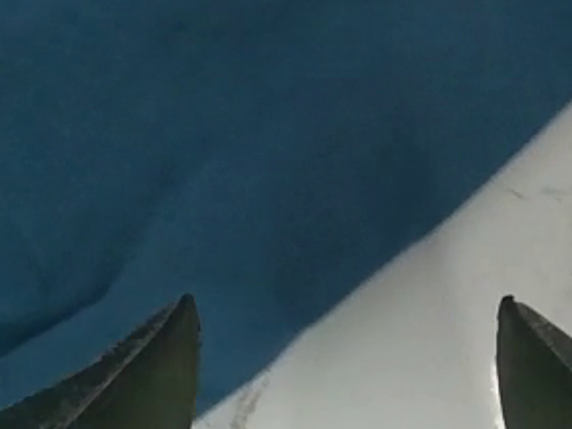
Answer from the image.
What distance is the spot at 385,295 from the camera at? 21.3 centimetres.
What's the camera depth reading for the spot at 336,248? 20.6 centimetres.
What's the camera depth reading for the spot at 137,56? 20.9 centimetres.
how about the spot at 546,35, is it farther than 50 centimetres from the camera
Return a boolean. False
